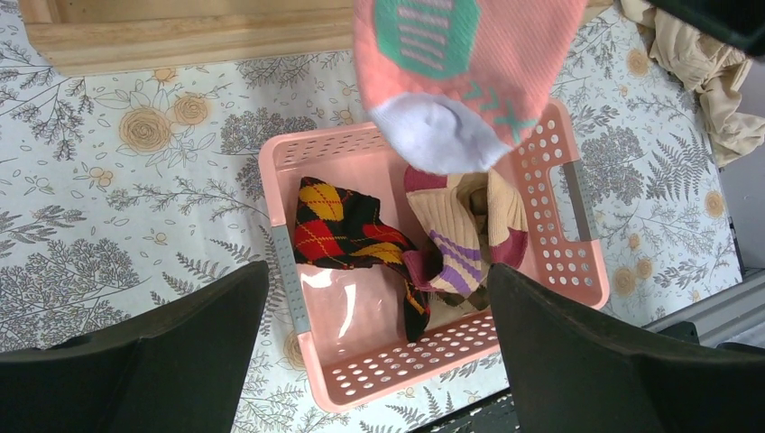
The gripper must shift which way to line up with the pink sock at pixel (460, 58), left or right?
right
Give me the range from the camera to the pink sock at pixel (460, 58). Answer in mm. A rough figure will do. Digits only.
161
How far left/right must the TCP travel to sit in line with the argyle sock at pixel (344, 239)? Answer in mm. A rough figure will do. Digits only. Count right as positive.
-33
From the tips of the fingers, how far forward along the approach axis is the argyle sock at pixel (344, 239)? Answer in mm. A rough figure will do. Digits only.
124
